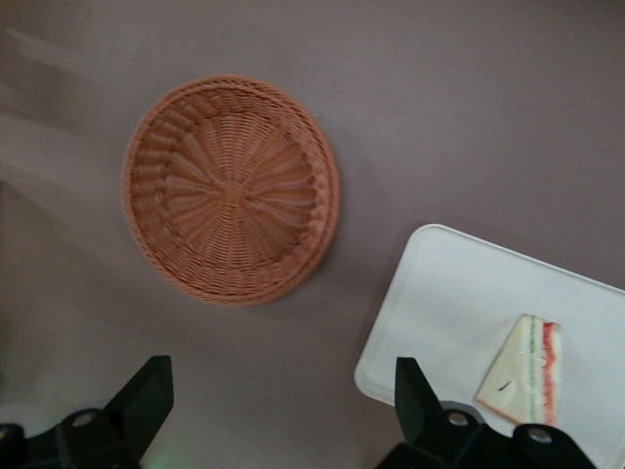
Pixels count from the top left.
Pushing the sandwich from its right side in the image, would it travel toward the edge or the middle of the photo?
the middle
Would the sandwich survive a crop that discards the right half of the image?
no
